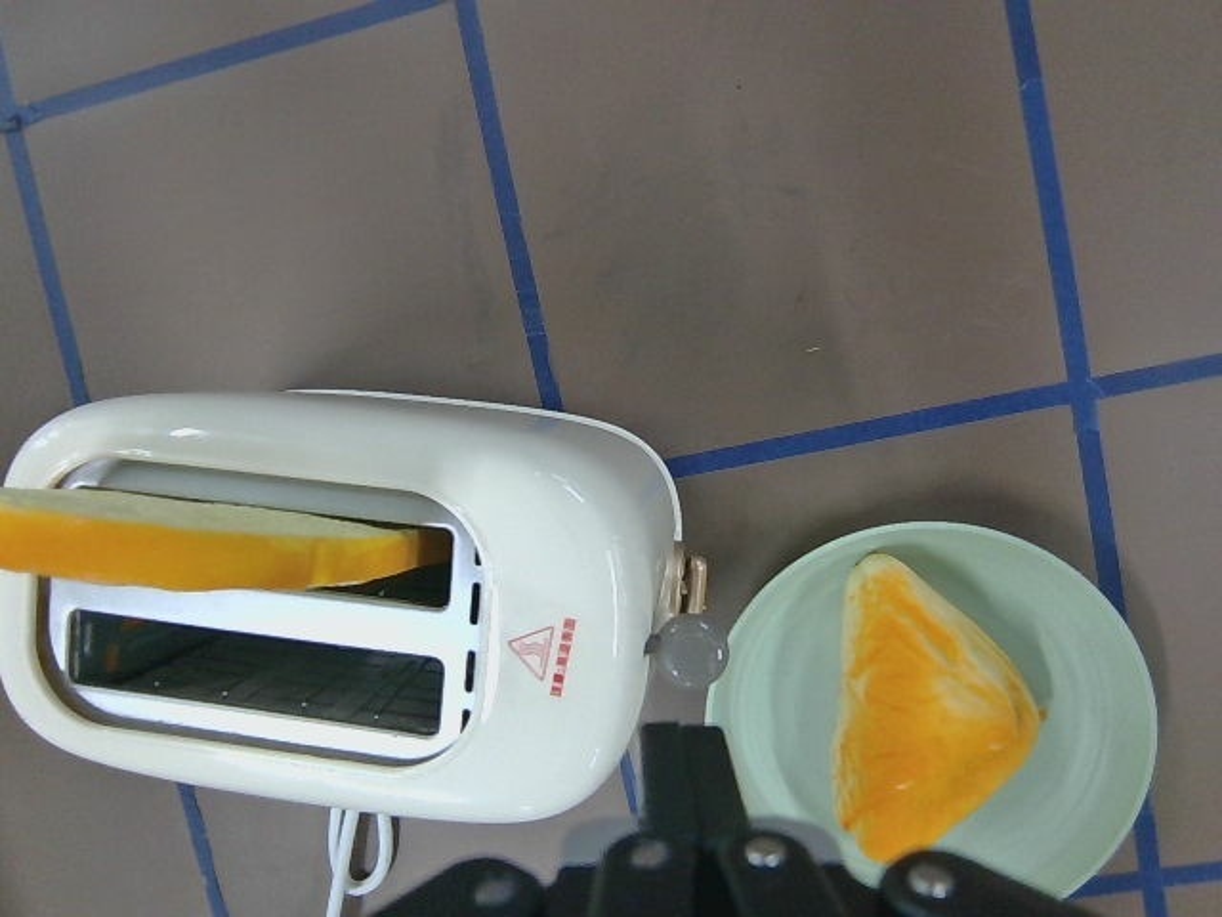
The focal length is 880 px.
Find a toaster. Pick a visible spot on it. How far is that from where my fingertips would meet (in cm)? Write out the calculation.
Where the fingertips would meet: at (682, 784), depth: about 16.0 cm
Toaster: at (468, 688), depth: about 28.4 cm
Ahead = object depth - fingertip depth = 28.4 - 16.0 = 12.4 cm
Right of the fingertips: about -6.0 cm
Down from the fingertips: about 1.6 cm
Total distance = sqrt(ahead^2 + right^2 + down^2) = sqrt(12.4^2 + (-6.0)^2 + 1.6^2) = 13.9 cm
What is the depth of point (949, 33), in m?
0.385
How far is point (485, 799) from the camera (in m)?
0.279
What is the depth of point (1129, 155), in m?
0.382
